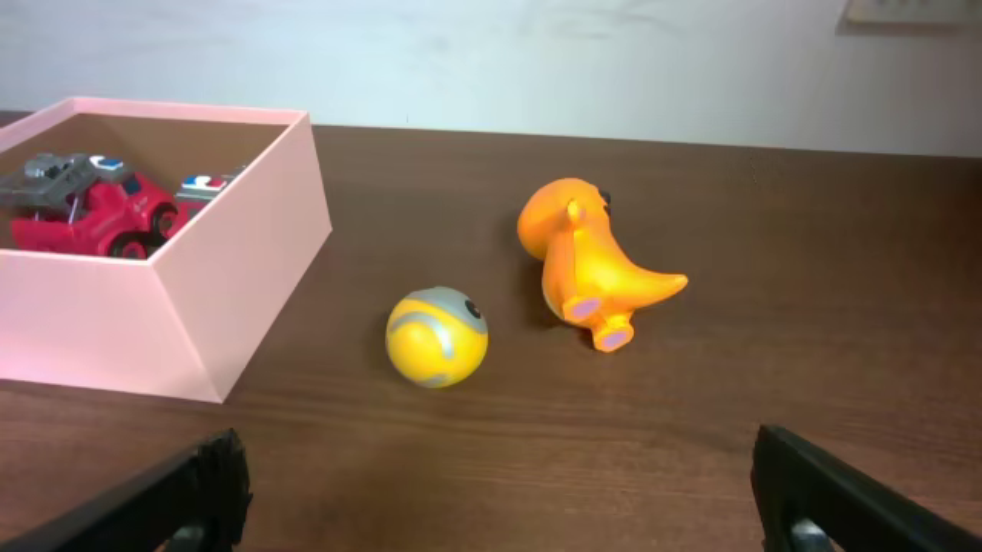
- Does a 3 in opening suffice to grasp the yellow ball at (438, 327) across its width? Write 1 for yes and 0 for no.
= 1
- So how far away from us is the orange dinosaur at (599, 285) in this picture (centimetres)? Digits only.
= 29.1
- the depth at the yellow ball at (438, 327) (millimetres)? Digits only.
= 262
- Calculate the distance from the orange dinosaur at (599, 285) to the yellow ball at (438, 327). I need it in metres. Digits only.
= 0.098
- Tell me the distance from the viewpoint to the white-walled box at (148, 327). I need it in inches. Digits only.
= 9.7
